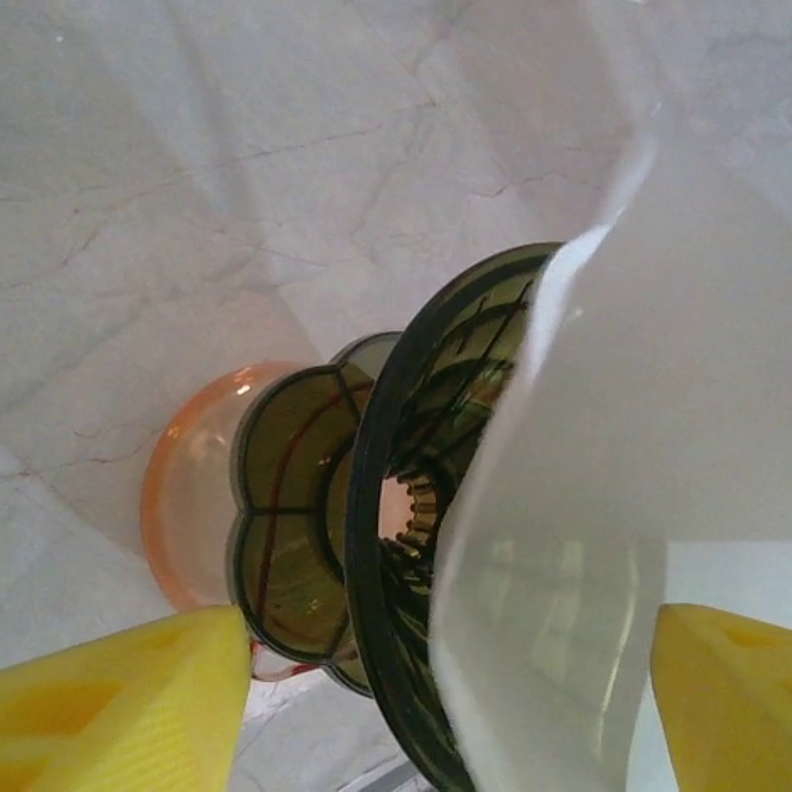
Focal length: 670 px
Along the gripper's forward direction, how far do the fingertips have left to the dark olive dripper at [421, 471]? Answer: 9 cm.
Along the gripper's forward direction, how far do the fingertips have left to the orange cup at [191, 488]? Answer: 13 cm.
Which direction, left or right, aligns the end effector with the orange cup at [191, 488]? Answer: Left.
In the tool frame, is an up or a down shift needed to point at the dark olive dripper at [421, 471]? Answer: Down.
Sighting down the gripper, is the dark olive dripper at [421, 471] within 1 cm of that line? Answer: No.
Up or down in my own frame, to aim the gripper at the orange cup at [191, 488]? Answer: Down.
